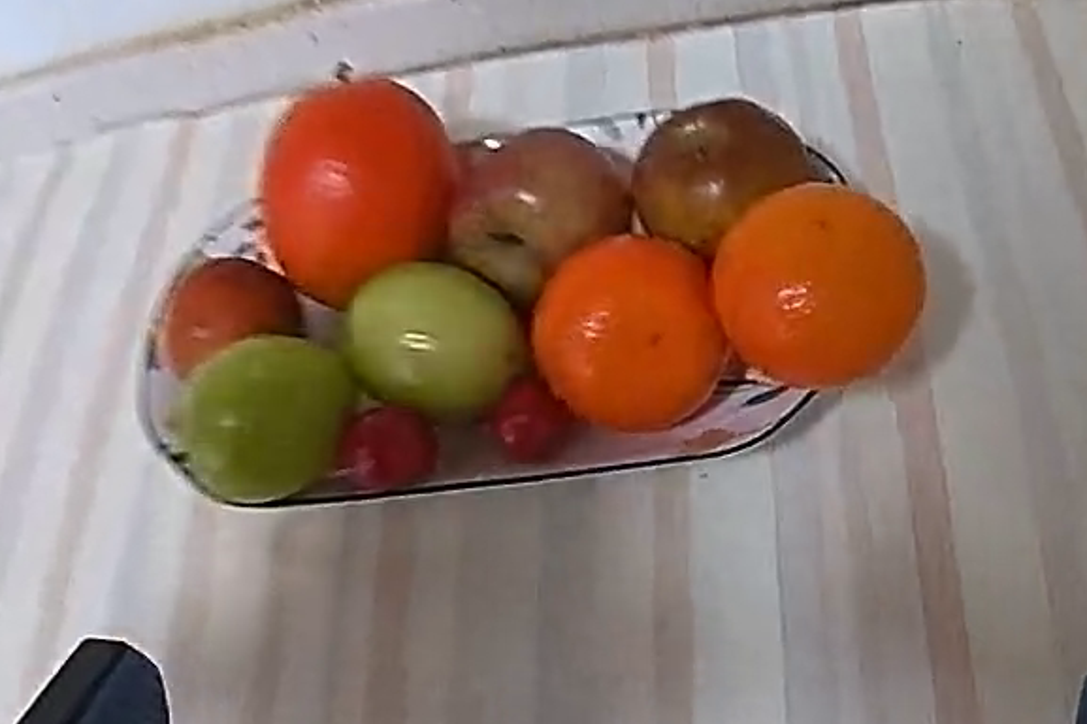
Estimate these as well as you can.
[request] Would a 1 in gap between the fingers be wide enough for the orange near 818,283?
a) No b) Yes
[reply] a
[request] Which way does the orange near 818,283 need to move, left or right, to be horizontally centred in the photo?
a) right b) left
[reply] b
